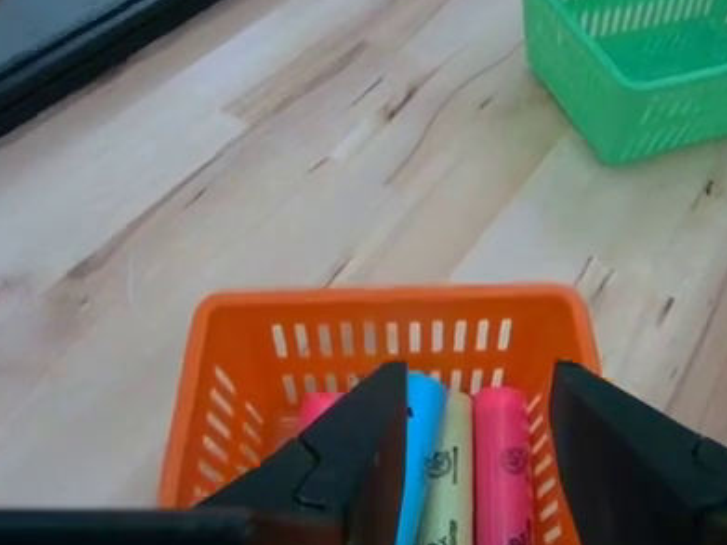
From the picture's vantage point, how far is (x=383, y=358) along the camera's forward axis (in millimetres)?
193

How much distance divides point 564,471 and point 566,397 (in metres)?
0.01

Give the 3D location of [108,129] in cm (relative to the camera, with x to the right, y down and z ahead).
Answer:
(-12.6, -7.1, 31.6)

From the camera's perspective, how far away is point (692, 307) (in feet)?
0.76

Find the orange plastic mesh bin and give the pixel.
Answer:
(369, 348)

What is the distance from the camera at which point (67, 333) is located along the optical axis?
24.6 centimetres

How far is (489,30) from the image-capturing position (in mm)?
349

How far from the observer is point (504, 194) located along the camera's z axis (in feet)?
0.90

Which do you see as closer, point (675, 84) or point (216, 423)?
point (216, 423)

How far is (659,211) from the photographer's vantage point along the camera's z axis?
0.26 metres

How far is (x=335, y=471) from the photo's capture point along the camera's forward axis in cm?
6.6

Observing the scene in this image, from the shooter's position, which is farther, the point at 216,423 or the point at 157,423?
the point at 157,423

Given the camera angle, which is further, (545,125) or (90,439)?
(545,125)

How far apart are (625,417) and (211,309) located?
0.414 ft

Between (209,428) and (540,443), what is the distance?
9.9 centimetres

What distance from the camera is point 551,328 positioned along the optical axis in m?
0.18

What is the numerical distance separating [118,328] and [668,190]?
0.25m

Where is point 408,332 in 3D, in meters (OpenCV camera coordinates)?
(0.014, 0.018, 0.185)
